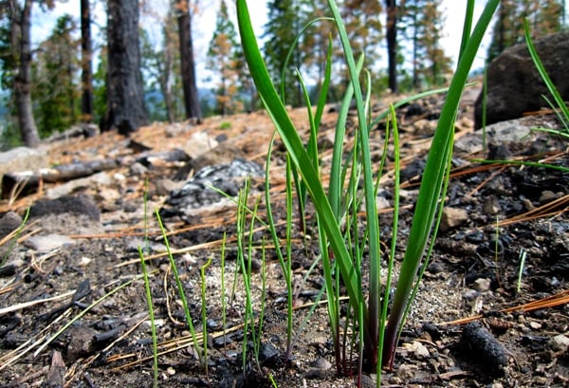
**Is the small stone at pixel column 47, row 242 in front of the sunlit grass blade at pixel column 179, row 288, as seen from the camera?**
No.

**Who's farther from the camera here, the surface at column 534, row 318 or the surface at column 438, row 283?**
The surface at column 438, row 283.

**How far off is the small stone at pixel column 47, row 242 from the sunlit grass blade at pixel column 179, row 288?**
Roughly 30.8 centimeters.

**Range to the surface at column 540, row 282?**
Roughly 36.5 centimeters.

**please estimate depth for the surface at column 488, row 256**
Roughly 41.2 centimeters.

**So how far is the surface at column 488, row 256 from the surface at column 438, row 283?**
Roughly 5.0 centimeters.

